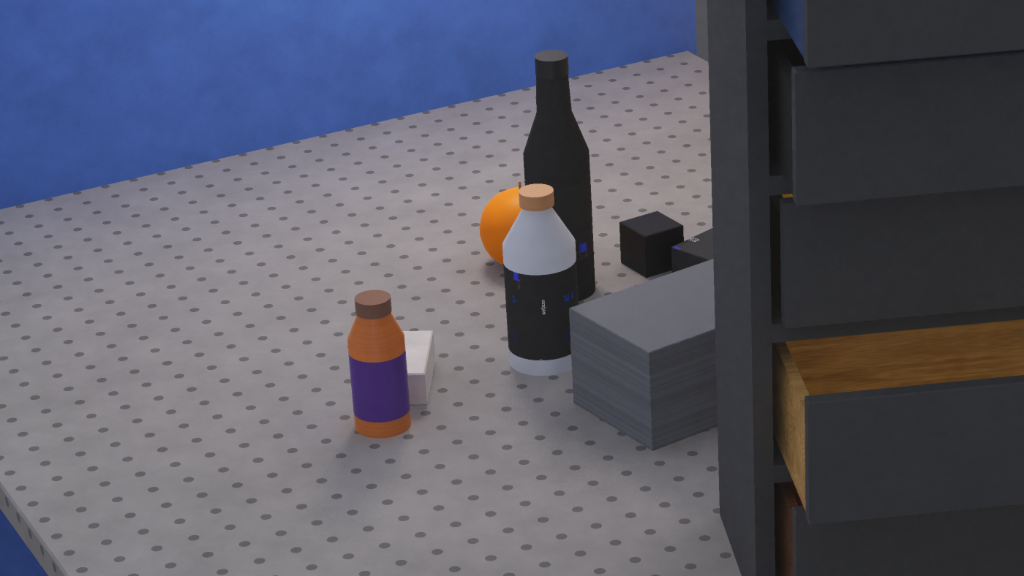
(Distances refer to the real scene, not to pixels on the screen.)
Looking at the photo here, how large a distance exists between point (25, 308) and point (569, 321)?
1.783 ft

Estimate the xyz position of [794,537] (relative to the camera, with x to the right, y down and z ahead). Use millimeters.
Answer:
(199, 176, 1898)

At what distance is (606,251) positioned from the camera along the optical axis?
2579 mm

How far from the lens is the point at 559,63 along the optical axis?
2.397m

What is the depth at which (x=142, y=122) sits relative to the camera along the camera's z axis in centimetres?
279.6

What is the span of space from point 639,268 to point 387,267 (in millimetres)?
243

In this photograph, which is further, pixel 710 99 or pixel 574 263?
pixel 574 263

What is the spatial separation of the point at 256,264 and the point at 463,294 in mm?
221

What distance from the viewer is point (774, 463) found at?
1.920 metres

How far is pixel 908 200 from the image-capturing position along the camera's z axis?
182.9 centimetres

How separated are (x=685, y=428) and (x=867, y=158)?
1.672 feet

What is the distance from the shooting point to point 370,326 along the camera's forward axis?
2222mm

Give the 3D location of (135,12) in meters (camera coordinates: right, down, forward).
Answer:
(-0.383, -0.281, 2.749)

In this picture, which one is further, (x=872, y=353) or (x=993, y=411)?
(x=872, y=353)

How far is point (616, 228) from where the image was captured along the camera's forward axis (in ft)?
8.622

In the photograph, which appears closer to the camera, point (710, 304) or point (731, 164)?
point (731, 164)

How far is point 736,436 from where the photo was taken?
1.986 meters

